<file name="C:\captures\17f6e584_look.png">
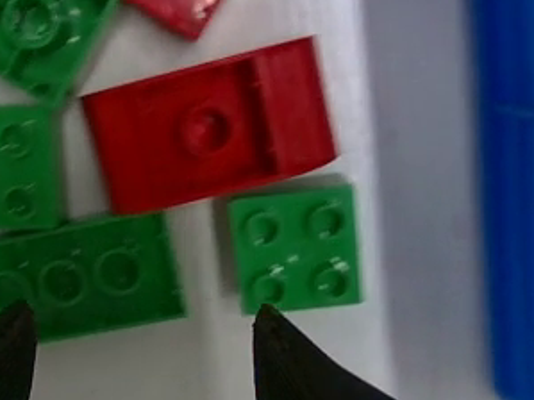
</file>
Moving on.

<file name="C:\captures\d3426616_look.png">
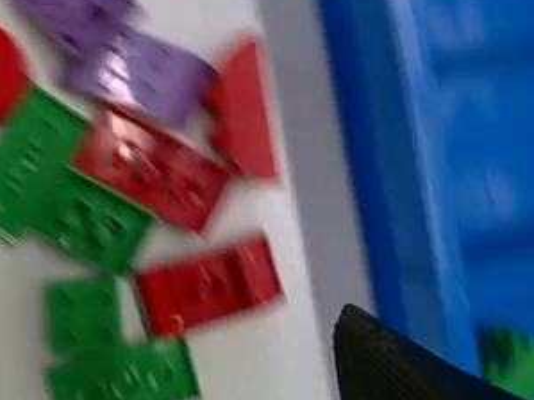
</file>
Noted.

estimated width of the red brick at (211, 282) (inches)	1.1
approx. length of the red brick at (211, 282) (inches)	2.3
